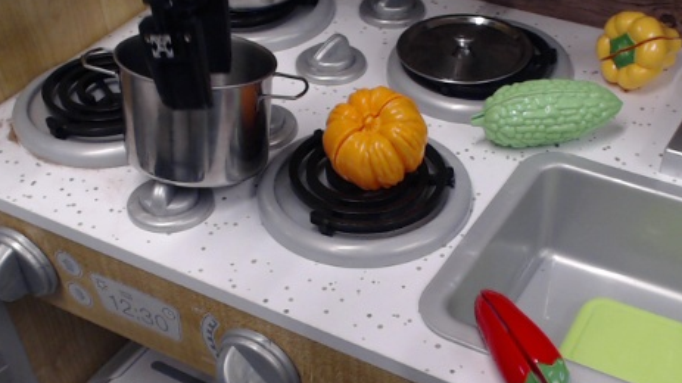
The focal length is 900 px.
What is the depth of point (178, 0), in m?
0.472
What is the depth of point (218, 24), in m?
0.509
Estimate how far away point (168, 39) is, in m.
0.436
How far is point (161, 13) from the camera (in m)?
0.431
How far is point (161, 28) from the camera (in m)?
0.435
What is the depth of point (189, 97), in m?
0.474
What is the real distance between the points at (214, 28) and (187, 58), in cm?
6.9
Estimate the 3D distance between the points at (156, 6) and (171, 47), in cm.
2.0
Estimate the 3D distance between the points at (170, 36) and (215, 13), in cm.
7.9
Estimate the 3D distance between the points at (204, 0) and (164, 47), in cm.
7.3
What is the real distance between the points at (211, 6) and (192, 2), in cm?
3.1
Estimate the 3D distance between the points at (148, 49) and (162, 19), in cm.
2.2
